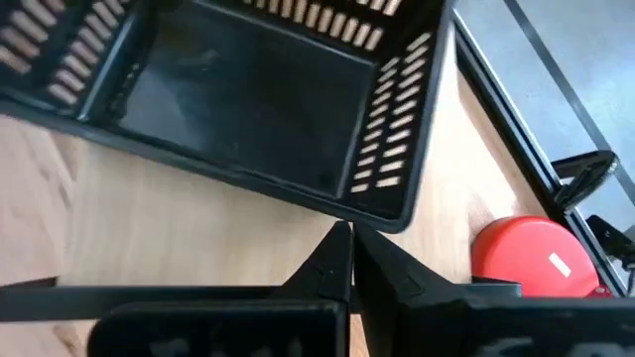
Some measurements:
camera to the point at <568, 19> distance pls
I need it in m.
1.603m
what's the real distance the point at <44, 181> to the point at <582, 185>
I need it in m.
0.520m
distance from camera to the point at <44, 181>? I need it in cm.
26.8cm
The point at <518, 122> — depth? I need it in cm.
36.3cm
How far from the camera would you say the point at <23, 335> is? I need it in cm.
24.5cm
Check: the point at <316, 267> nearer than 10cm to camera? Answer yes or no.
Yes
